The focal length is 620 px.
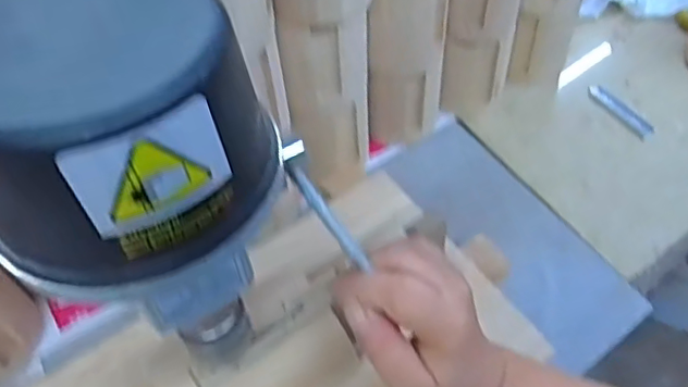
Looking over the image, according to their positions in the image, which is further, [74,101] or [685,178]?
[685,178]

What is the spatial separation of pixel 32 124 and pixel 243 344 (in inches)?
8.02

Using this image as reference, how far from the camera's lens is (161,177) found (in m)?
0.18

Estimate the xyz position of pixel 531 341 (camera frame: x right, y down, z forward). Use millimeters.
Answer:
(141, 110, 455)

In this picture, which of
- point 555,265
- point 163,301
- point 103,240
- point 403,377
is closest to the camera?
point 103,240

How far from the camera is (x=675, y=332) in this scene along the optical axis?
3.733ft

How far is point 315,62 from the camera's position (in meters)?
0.46

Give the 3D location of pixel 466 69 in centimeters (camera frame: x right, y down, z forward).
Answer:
(11.6, -11.7, 56.2)

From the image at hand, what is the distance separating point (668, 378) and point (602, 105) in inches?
29.77

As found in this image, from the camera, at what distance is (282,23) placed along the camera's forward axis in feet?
1.39

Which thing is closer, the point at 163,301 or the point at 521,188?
the point at 163,301

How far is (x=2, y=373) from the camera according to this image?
1.605 ft

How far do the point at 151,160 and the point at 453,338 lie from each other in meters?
0.19

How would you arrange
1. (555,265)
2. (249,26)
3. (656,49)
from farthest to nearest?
(656,49) > (555,265) > (249,26)

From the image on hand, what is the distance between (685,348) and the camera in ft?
3.73

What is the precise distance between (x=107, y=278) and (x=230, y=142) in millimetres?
54

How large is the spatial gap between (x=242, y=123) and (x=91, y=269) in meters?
0.06

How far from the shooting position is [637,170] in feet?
1.87

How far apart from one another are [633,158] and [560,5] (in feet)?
0.56

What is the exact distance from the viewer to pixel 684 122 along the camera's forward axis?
1.950ft

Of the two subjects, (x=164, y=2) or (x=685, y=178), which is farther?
(x=685, y=178)

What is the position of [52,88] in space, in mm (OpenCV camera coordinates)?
(-73, -28, 171)

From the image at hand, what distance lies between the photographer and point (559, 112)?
610 millimetres
